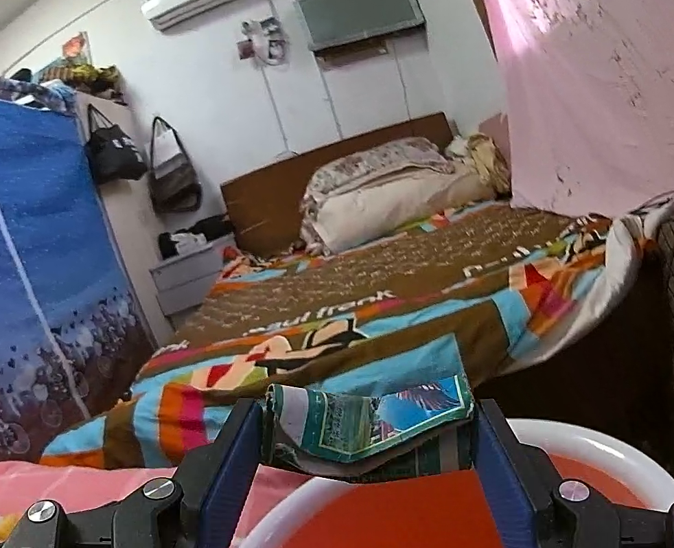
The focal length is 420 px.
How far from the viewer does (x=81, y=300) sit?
140.4 centimetres

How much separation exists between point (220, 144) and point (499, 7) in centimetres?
180.5

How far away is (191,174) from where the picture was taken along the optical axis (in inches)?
96.62

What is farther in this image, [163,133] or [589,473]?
[163,133]

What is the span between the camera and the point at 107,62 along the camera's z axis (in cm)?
237.4

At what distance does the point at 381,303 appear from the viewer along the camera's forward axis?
0.942 meters

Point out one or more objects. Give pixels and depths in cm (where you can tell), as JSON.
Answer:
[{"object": "crumpled teal printed wrapper", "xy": [370, 421], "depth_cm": 11.0}, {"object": "bed", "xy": [364, 278]}]

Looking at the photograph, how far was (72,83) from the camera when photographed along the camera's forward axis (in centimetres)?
189.9

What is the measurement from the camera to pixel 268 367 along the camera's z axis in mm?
679

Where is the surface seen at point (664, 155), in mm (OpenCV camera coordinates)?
(796, -307, 779)

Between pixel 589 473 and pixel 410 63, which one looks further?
pixel 410 63

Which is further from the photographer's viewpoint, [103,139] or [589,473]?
[103,139]

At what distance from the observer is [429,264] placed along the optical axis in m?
1.172

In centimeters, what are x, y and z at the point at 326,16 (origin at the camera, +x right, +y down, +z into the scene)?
(-8.4, -158.3, 225.5)

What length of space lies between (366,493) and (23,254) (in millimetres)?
1398

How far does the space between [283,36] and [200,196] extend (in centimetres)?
115.1

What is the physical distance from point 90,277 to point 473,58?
78.31 inches

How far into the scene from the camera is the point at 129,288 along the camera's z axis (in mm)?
1840
